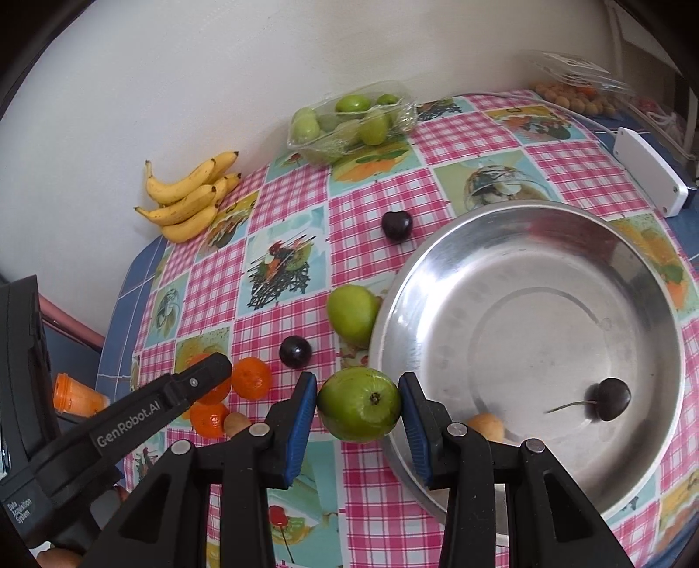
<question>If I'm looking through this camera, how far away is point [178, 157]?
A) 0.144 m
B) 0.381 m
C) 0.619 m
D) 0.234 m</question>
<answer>B) 0.381 m</answer>
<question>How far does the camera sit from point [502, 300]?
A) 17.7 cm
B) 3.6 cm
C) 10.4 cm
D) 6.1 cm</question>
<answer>A) 17.7 cm</answer>
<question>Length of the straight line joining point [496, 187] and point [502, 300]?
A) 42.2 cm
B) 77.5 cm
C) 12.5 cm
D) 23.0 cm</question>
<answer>C) 12.5 cm</answer>
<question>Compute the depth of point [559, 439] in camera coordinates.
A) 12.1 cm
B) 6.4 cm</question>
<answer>A) 12.1 cm</answer>
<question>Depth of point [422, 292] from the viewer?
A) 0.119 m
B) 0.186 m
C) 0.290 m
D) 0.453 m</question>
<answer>B) 0.186 m</answer>
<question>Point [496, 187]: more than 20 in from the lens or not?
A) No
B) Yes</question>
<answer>A) No</answer>
